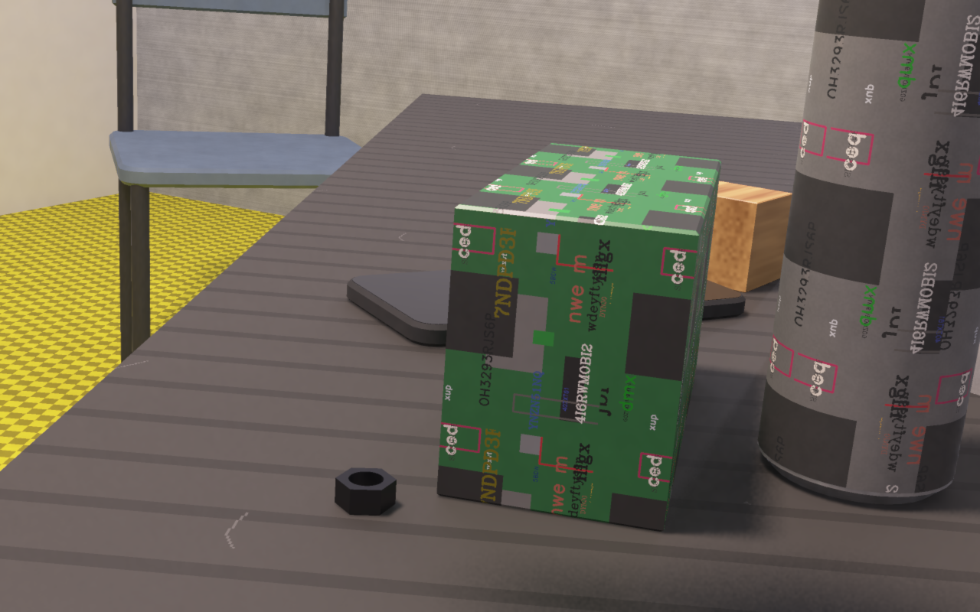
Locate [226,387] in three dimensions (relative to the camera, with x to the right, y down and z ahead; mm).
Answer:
(-80, 25, 363)

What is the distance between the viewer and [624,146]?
0.970 m

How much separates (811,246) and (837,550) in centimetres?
7.7

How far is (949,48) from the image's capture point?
0.277m

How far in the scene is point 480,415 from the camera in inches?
11.41

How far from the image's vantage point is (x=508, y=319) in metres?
0.282

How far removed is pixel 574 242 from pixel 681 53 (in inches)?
116.26

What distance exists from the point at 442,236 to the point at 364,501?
0.318 metres

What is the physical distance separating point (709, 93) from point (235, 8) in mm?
1399

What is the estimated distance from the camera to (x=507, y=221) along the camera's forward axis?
0.276 m

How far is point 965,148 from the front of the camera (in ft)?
0.932

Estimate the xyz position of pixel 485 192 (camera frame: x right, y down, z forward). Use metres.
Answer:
(-0.001, -0.028, 0.297)

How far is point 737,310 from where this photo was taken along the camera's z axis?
0.481m

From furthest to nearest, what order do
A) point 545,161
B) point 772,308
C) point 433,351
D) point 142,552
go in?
point 772,308 > point 433,351 > point 545,161 > point 142,552

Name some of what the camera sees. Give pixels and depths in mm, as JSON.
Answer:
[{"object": "box", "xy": [576, 333], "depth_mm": 279}]

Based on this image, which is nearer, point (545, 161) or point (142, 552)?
point (142, 552)

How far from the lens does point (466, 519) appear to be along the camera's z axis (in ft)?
0.942

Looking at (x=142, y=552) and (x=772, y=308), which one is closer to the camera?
(x=142, y=552)
